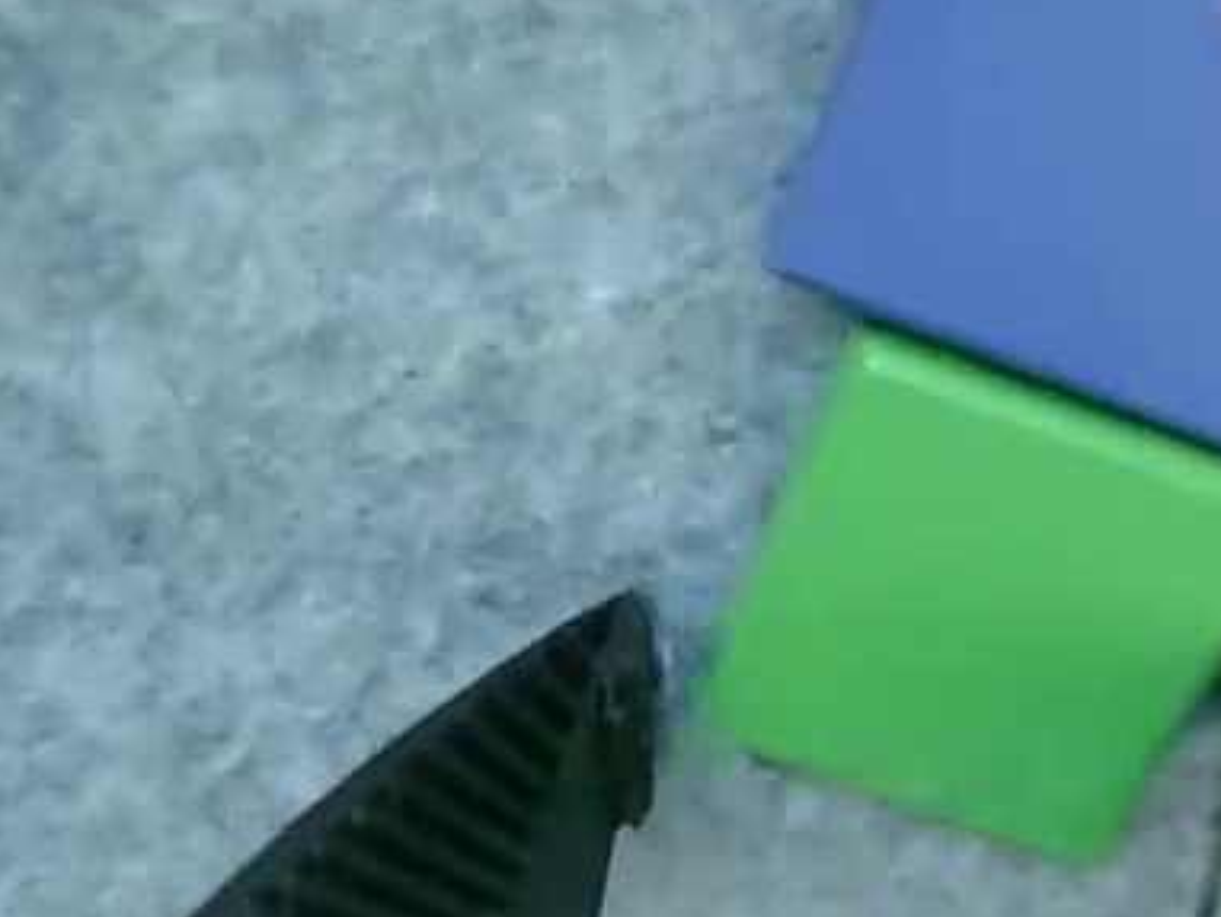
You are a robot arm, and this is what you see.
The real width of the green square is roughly thirty-three millimetres.
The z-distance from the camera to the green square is one hundred millimetres.
